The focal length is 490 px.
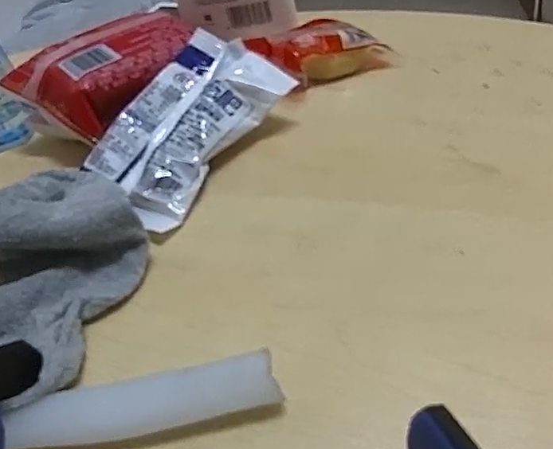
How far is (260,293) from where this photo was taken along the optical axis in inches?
7.00

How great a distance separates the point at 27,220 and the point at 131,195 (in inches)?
2.06

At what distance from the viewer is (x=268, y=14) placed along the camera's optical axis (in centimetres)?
30.3

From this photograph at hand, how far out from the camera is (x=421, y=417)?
0.106m

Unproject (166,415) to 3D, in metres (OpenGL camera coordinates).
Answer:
(-0.032, -0.058, -0.137)

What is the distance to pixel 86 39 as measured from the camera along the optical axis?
0.259 meters

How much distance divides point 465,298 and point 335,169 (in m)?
0.087

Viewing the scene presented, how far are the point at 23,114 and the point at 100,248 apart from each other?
0.168 metres

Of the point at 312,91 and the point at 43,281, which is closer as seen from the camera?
the point at 43,281

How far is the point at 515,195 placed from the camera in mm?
195

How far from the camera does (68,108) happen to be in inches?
9.45

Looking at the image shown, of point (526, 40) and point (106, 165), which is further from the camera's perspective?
point (526, 40)

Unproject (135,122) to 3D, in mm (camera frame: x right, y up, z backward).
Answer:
(-71, 53, -241)

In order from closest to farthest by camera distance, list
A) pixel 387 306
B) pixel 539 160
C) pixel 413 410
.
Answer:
pixel 413 410 → pixel 387 306 → pixel 539 160

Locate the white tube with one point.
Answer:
[148,402]

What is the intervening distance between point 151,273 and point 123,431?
0.235ft

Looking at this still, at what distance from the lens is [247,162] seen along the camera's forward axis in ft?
0.773

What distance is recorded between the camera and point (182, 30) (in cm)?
28.0
